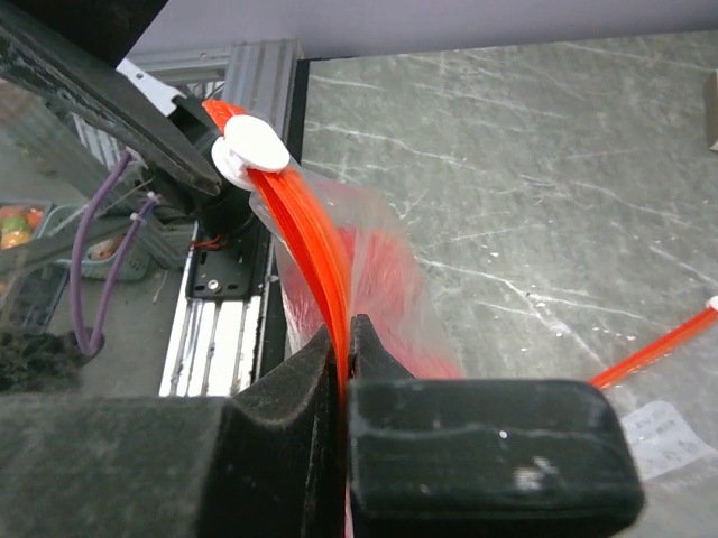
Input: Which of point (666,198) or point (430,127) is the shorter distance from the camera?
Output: Point (666,198).
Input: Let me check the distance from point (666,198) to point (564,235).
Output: 12 centimeters.
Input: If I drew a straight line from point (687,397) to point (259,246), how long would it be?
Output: 43 centimeters.
